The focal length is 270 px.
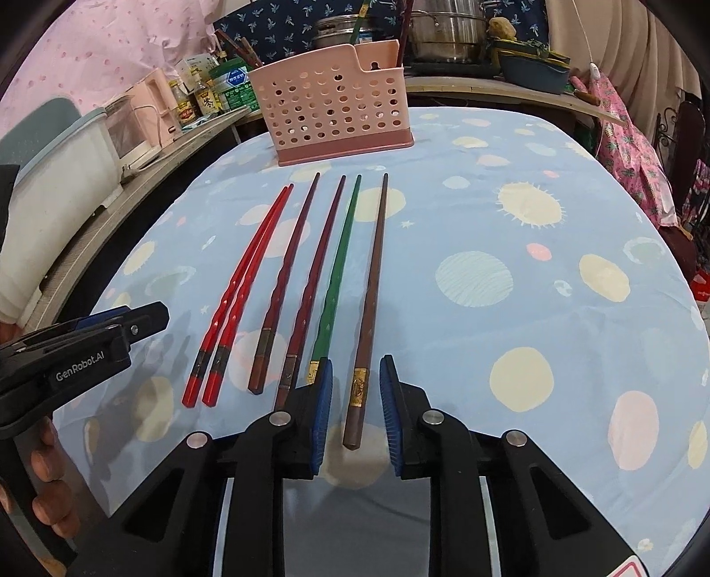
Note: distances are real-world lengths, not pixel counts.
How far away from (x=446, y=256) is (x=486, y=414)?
105 millimetres

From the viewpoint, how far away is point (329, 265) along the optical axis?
0.628ft

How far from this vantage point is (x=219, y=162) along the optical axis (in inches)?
17.60

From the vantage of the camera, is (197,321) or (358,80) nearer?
(197,321)

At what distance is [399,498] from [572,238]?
211mm

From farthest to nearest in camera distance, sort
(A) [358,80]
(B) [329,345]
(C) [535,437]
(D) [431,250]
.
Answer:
(A) [358,80] > (D) [431,250] > (B) [329,345] > (C) [535,437]

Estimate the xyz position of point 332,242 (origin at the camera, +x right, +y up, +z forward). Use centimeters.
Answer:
(-1.8, 4.3, 20.7)

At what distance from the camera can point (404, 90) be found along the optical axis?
0.829ft

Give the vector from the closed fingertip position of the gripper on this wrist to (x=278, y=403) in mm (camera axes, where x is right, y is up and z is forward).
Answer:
(-41, -17, 0)

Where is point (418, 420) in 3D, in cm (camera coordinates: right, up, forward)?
(1.8, -3.7, 7.5)

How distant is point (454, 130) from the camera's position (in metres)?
0.324

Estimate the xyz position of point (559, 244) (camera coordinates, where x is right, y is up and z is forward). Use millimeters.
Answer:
(151, 40, 162)

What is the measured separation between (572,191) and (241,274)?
0.321m

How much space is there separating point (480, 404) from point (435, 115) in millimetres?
469

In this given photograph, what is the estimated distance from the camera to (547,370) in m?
0.113

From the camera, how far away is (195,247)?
254 millimetres

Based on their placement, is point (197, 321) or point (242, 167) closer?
point (197, 321)

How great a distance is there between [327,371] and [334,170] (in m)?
0.249

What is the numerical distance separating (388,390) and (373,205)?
17.3 cm

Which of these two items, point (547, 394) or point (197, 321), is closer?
point (547, 394)

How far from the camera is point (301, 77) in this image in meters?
0.237

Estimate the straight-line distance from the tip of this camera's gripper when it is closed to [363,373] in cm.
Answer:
0.5

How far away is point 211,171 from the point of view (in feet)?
1.390

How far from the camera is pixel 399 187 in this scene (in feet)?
0.784

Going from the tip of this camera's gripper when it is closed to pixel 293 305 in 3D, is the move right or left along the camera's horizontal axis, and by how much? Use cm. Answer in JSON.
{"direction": "left", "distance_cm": 4.2}

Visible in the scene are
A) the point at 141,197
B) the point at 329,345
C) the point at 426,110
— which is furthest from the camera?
the point at 426,110

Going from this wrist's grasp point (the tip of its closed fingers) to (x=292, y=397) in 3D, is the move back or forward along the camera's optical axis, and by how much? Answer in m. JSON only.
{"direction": "back", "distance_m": 0.039}
